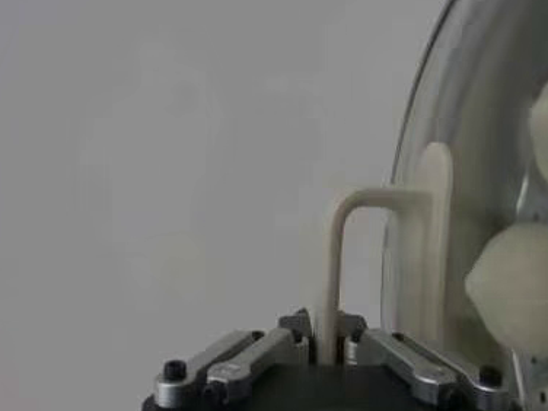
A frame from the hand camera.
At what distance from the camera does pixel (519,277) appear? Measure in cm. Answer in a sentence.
The camera sees pixel (519,277) at a depth of 24.7 cm.
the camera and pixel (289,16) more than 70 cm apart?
No.
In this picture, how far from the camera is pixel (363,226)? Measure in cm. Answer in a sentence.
Relative to the camera, pixel (363,226) sits at a depth of 52.2 cm.
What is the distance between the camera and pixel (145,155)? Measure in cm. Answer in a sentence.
The z-distance from the camera to pixel (145,155) is 52.6 cm.
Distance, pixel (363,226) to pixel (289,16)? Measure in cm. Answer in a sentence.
A straight line from pixel (363,226) to pixel (289,16) would be 24.4 cm long.
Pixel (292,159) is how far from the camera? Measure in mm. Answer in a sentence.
Relative to the camera, pixel (292,159) sits at a depth of 524 mm.
